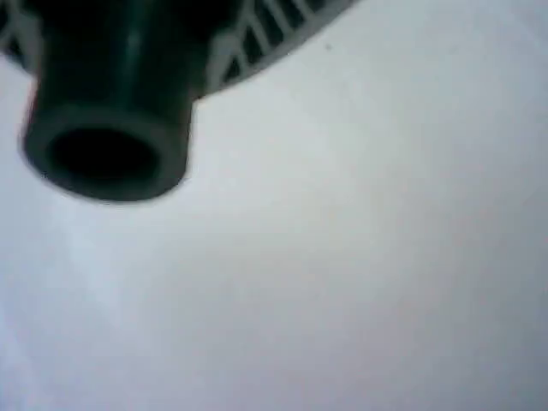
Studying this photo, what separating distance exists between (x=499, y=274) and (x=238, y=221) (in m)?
0.14

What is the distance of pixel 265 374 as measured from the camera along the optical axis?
0.766 ft

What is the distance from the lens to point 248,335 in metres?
0.22

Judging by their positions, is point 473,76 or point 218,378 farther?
point 218,378

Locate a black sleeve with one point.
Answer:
(107, 138)

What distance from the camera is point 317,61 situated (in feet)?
0.51

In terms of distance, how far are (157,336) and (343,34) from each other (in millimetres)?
182

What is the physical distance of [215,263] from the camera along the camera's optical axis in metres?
0.20

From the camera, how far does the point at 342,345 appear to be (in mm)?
224

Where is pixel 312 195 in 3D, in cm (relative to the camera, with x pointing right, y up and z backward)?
(1.4, 0.5, -18.2)

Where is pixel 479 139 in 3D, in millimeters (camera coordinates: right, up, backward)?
(87, 29, -171)

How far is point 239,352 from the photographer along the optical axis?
225mm

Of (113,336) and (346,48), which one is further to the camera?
(113,336)

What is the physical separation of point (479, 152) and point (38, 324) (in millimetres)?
244

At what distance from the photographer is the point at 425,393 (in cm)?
24.3

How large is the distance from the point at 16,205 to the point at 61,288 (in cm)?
4.9

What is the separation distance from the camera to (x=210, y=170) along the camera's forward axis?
6.93 inches
